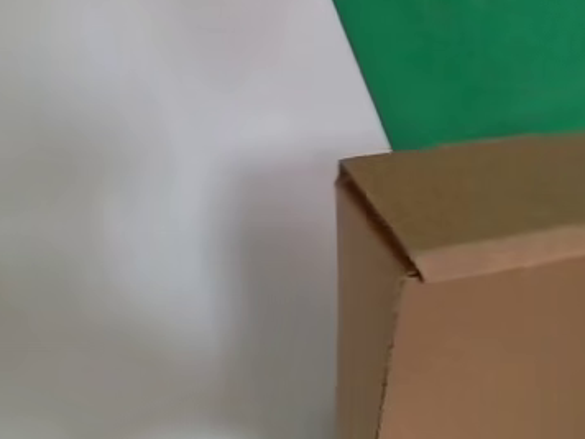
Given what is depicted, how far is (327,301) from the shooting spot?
273 millimetres

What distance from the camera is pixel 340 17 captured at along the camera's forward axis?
28.9cm

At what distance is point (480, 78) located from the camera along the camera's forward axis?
313 millimetres

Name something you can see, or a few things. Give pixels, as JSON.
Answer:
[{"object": "box", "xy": [561, 354]}]

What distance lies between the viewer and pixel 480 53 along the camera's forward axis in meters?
0.314

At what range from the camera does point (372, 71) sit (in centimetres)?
29.2

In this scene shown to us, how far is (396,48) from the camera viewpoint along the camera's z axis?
0.298m

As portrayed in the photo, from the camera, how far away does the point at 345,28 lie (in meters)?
0.290

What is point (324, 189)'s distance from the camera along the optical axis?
276 mm
